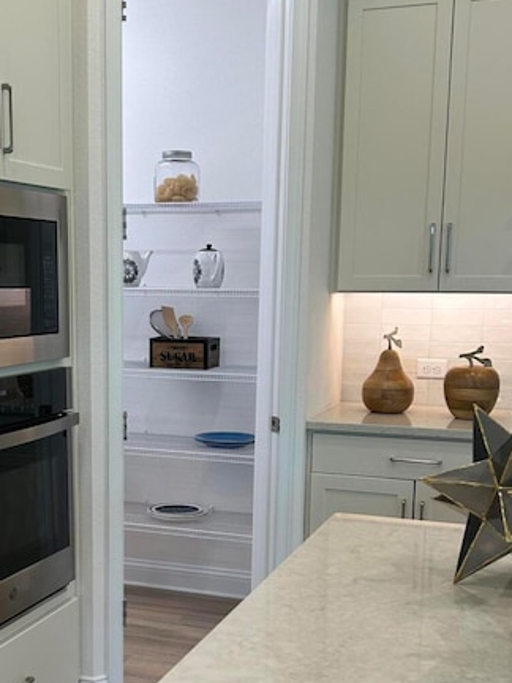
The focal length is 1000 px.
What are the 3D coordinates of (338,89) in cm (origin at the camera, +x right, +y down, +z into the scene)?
(30, -90, 378)

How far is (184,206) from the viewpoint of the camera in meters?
4.51

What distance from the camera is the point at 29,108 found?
2.81 metres

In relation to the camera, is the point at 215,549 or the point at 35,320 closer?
the point at 35,320

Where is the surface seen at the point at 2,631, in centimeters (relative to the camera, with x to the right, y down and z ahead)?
(-71, 82, 271)

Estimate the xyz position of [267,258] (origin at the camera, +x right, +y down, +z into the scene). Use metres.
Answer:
(0.04, -0.28, 3.53)

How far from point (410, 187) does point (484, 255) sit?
1.19 ft

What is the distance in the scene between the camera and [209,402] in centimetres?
468

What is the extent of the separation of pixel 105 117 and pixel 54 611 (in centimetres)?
151

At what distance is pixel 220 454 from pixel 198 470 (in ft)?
0.89

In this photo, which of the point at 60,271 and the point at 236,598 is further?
the point at 236,598

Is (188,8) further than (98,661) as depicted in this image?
Yes

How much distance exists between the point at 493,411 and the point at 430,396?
1.01ft

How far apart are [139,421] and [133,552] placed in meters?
0.63

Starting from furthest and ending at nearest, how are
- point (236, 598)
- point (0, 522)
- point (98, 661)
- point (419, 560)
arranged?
point (236, 598), point (98, 661), point (0, 522), point (419, 560)

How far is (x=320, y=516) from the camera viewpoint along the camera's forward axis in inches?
142

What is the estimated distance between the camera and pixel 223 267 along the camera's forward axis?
4.59 metres

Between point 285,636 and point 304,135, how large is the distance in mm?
2359

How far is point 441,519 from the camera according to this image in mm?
3475

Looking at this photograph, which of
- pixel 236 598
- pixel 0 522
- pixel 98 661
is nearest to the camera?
pixel 0 522

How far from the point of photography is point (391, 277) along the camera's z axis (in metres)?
3.76

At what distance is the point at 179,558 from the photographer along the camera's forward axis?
15.0 feet

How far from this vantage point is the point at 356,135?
3773 mm
